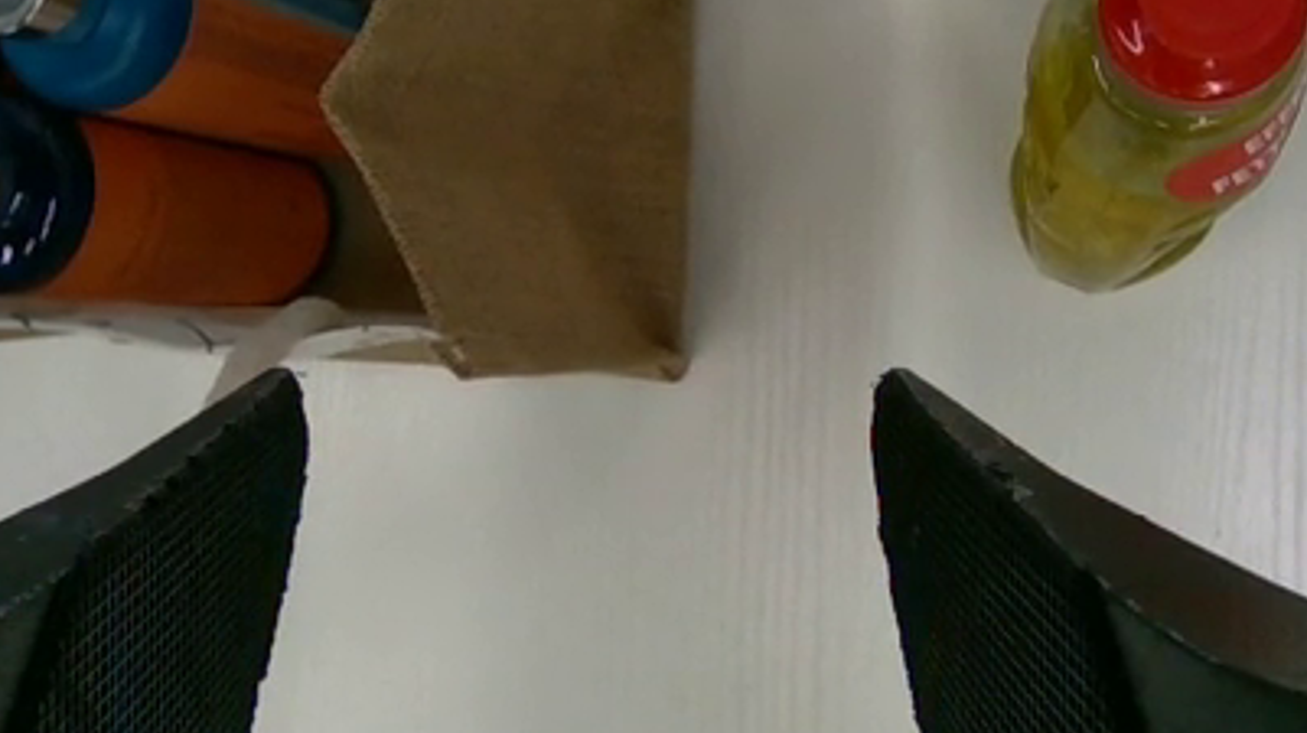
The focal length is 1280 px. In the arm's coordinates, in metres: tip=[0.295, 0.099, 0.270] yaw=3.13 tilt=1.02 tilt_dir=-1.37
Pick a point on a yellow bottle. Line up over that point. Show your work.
Yellow bottle: pixel (1184, 24)
Where the gripper would land: (863, 367)
Offset right in the image ~ 0.072 m
Offset up in the image ~ 0.052 m
Image right, in the arm's axes = (cos(yaw), sin(yaw)) = (cos(3.13), sin(3.13)) = (-1.000, 0.012)
Image up, in the arm's axes = (-sin(yaw), cos(yaw)) = (-0.012, -1.000)
Move = offset right * image right + offset up * image up = 0.072 * (-1.000, 0.012) + 0.052 * (-0.012, -1.000) = (-0.073, -0.051) m
Target = tip + move = (0.295, 0.099) + (-0.073, -0.051) = (0.222, 0.048) m
Distance to move = sqrt((-0.073)**2 + (-0.051)**2) = 0.089 m
Lined up to begin with (within 0.02 m)? 0.089 >= 0.02, so no
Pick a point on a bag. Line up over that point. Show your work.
Bag: pixel (510, 249)
Where the gripper would land: (863, 367)
Offset right in the image ~ -0.077 m
Offset up in the image ~ 0.030 m
Image right, in the arm's axes = (cos(yaw), sin(yaw)) = (cos(3.13), sin(3.13)) = (-1.000, 0.012)
Image up, in the arm's axes = (-sin(yaw), cos(yaw)) = (-0.012, -1.000)
Move = offset right * image right + offset up * image up = -0.077 * (-1.000, 0.012) + 0.030 * (-0.012, -1.000) = (0.077, -0.031) m
Target = tip + move = (0.295, 0.099) + (0.077, -0.031) = (0.372, 0.068) m
Distance to move = sqrt(0.077**2 + (-0.031)**2) = 0.083 m
Lined up to begin with (within 0.02 m)? 0.083 >= 0.02, so no
